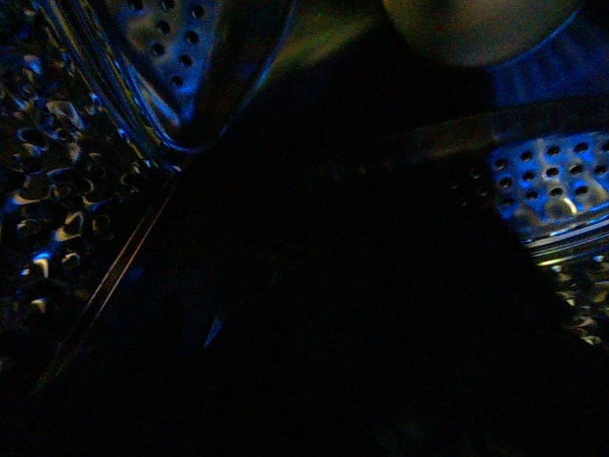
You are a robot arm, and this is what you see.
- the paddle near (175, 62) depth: 29 cm
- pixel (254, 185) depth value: 34 cm
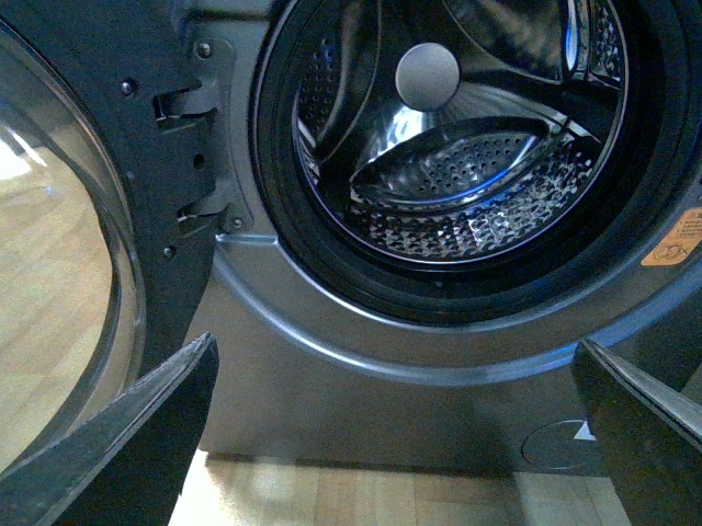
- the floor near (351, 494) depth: 61 cm
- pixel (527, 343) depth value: 48 cm
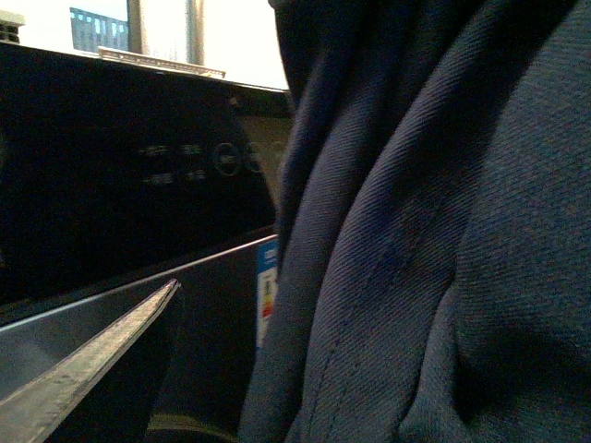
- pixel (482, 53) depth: 7 cm
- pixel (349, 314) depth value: 8 cm
